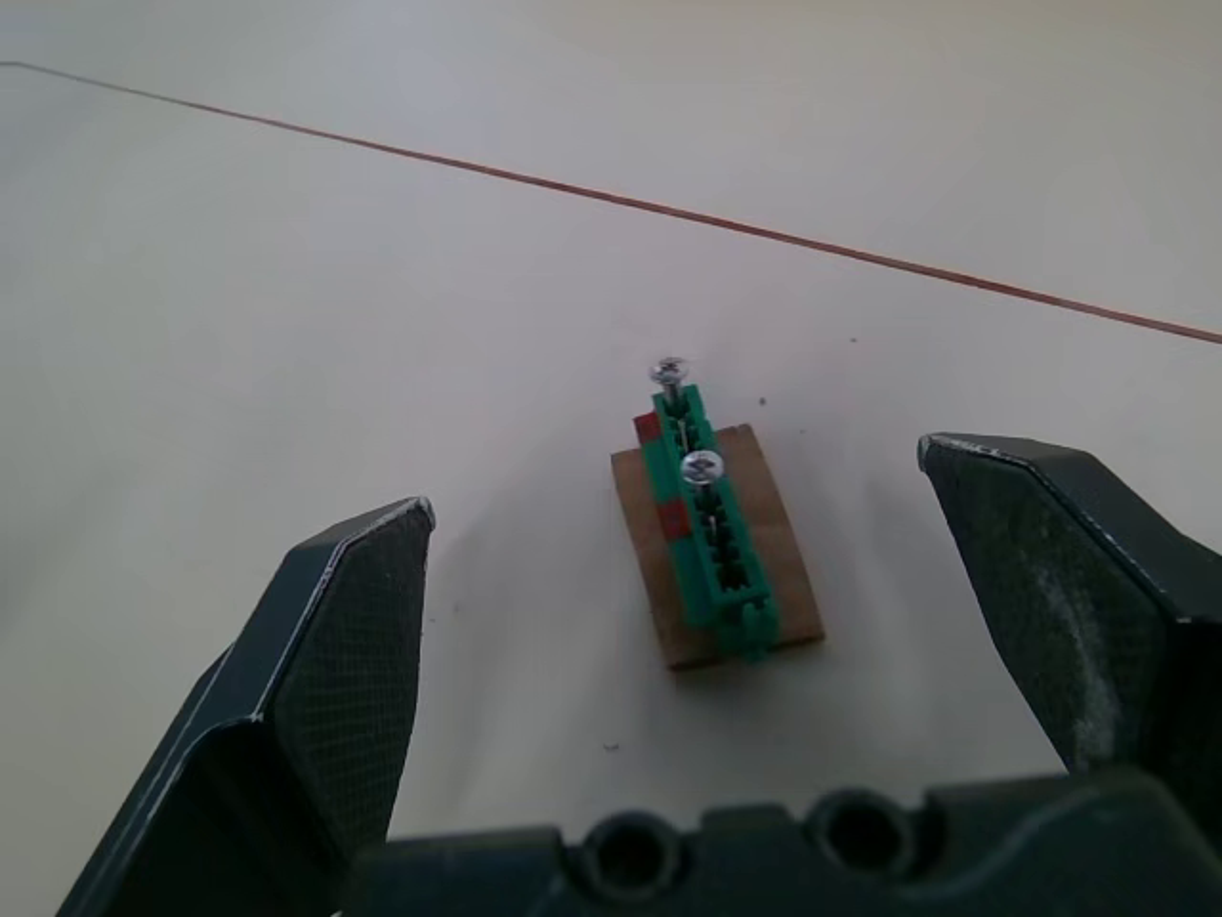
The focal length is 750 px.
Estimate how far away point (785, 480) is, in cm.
13.0
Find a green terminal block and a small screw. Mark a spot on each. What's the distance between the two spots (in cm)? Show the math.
Green terminal block: pixel (722, 583), depth: about 10.3 cm
Small screw: pixel (669, 371), depth: about 12.1 cm
Gap in the image plane: about 3.2 cm
Depth gap = 12.1 - 10.3 = 1.8 cm
Distance = sqrt(gap in the image plane^2 + depth gap^2) = sqrt(3.2^2 + 1.8^2) = 3.7 cm
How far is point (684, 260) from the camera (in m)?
0.170
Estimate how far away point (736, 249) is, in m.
0.171
